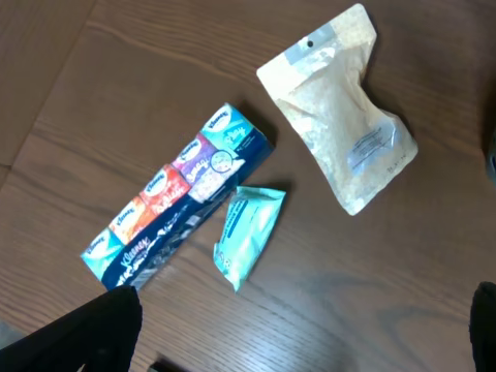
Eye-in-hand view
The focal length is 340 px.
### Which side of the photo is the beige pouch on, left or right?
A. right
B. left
A

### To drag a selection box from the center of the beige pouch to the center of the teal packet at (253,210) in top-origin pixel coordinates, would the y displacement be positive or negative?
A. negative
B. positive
B

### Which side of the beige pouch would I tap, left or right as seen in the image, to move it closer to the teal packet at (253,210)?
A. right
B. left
A

